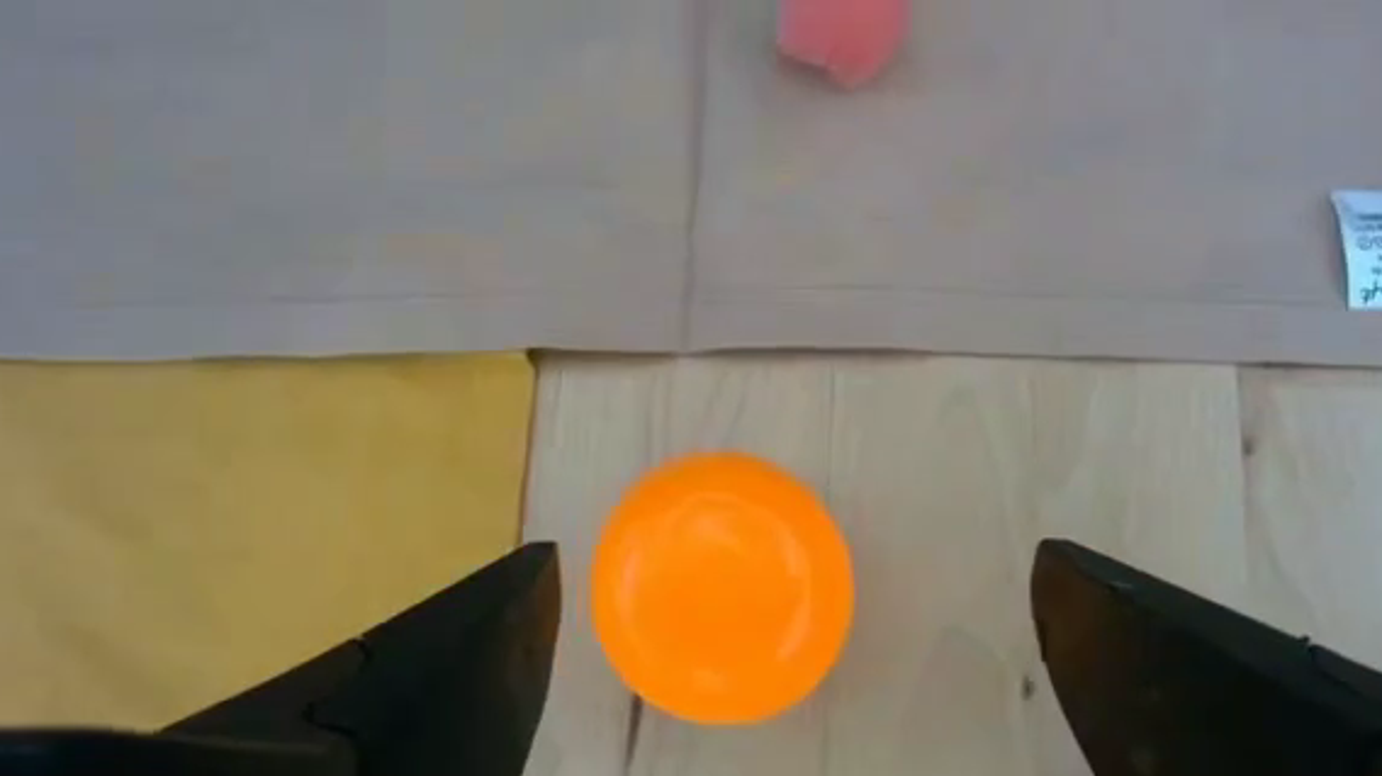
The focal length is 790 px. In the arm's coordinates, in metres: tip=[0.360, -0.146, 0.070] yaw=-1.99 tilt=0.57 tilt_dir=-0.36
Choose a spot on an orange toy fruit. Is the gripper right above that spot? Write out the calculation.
Orange toy fruit: at (723, 582)
Spot straight below the gripper: (770, 591)
Error right in the image ≈ -0.007 m
Error up in the image ≈ 0.001 m
Image right, in the arm's axes = (cos(yaw), sin(yaw)) = (cos(-1.99), sin(-1.99)) = (-0.407, -0.913)
Image up, in the arm's axes = (-sin(yaw), cos(yaw)) = (0.913, -0.407)
Move = error right × image right + error up × image up = -0.007 × (-0.407, -0.913) + 0.001 × (0.913, -0.407) = (0.004, 0.006) m
New position = tip + move = (0.360, -0.146) + (0.004, 0.006) = (0.364, -0.140) m
Length of the move = √(0.004² + 0.006²) = 0.007 m
Lined up (within 0.02 m)? 0.007 < 0.02, so yes
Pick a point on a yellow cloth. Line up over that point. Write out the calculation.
Yellow cloth: at (193, 514)
Spot straight below the gripper: (770, 591)
Error right in the image ≈ -0.126 m
Error up in the image ≈ 0.017 m
Image right, in the arm's axes = (cos(yaw), sin(yaw)) = (cos(-1.99), sin(-1.99)) = (-0.407, -0.913)
Image up, in the arm's axes = (-sin(yaw), cos(yaw)) = (0.913, -0.407)
Move = error right × image right + error up × image up = -0.126 × (-0.407, -0.913) + 0.017 × (0.913, -0.407) = (0.067, 0.108) m
New position = tip + move = (0.360, -0.146) + (0.067, 0.108) = (0.427, -0.038) m
Length of the move = √(0.067² + 0.108²) = 0.127 m
Already lined up (within 0.02 m)? 0.127 ≥ 0.02, so no
